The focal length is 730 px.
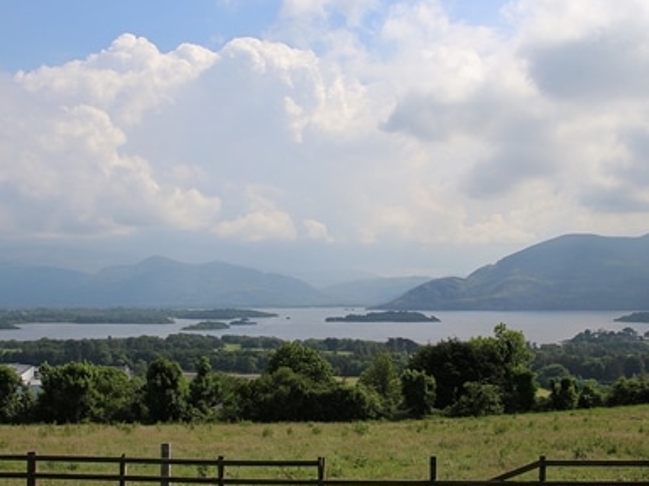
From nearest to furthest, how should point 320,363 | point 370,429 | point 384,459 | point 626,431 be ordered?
point 384,459 → point 626,431 → point 370,429 → point 320,363

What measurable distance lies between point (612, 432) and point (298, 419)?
2669 centimetres

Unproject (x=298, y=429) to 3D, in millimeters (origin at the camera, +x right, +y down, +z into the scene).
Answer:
(-1272, 9175, 36333)

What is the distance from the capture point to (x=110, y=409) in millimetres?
49759

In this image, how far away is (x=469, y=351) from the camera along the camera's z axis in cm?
6336

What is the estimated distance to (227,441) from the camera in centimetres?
3016

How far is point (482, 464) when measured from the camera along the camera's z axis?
21.6 m

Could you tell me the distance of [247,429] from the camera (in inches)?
1450

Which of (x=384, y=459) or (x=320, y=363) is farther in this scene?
(x=320, y=363)

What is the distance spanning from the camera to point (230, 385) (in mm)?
57382

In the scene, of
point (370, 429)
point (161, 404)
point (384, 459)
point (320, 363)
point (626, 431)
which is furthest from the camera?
point (320, 363)

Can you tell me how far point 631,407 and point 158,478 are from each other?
37495mm

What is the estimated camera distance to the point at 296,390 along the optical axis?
53.3 metres

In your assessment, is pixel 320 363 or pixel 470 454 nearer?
pixel 470 454

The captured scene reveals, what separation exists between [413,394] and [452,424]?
19799mm

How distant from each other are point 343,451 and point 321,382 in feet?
98.5

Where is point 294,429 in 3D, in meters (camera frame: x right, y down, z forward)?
(-1.44, 9.16, 36.27)

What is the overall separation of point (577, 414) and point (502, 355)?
2136 centimetres

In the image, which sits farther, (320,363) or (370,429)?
(320,363)

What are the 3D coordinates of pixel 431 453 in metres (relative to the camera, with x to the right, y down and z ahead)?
(3.73, 7.29, 25.55)

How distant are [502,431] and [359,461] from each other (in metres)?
11.1

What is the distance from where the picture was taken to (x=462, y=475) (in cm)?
1919

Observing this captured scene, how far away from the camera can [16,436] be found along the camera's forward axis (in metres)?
31.5
